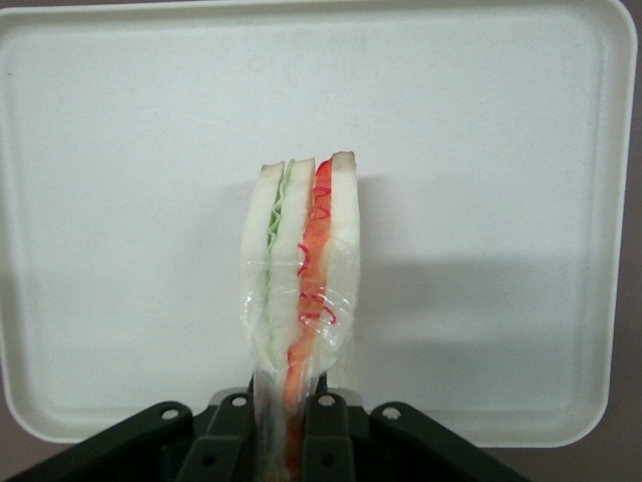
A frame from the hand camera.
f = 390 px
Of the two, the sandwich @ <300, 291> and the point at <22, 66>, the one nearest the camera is the sandwich @ <300, 291>.
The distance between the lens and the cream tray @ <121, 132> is 23.9 cm.
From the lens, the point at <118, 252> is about 24.9 cm away.
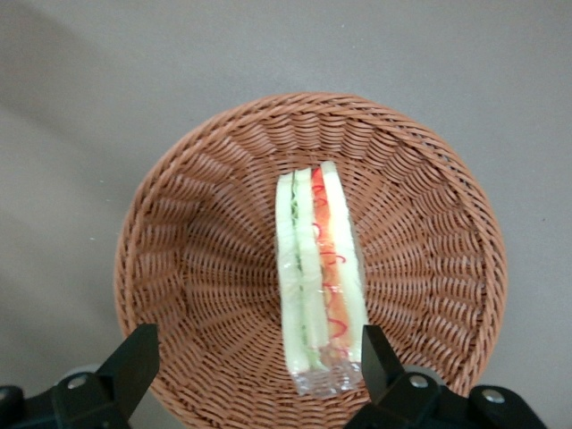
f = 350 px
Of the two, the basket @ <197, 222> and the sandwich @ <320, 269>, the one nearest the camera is the sandwich.
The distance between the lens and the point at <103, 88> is 29.5 cm.
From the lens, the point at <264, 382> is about 31.5 cm away.
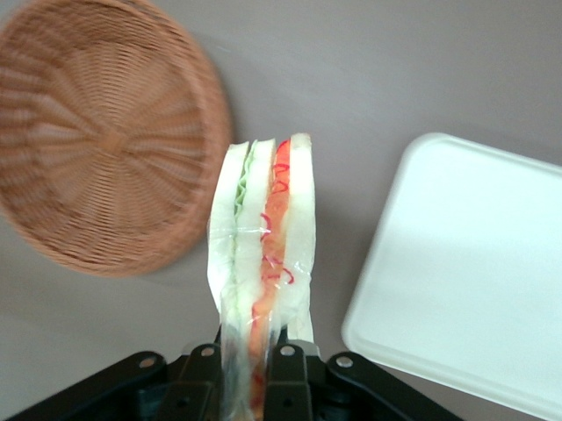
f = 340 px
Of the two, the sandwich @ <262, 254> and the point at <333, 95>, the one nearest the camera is the sandwich @ <262, 254>.
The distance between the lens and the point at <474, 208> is 36.2 cm.
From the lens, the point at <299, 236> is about 13.8 cm away.
